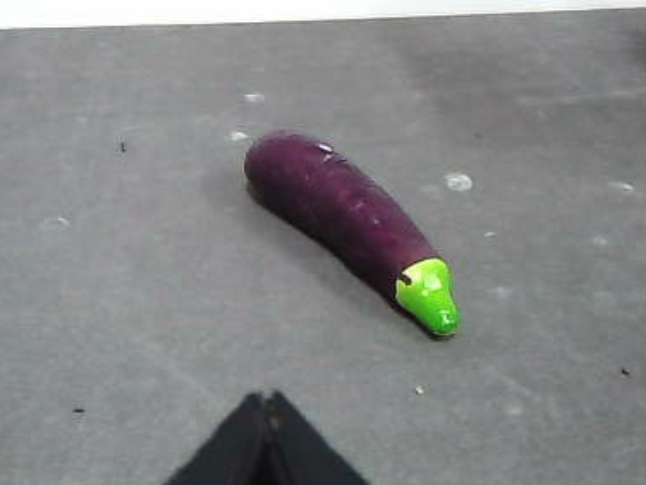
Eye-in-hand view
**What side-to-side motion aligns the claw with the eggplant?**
1.7 inches right

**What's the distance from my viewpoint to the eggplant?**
~14.4 inches

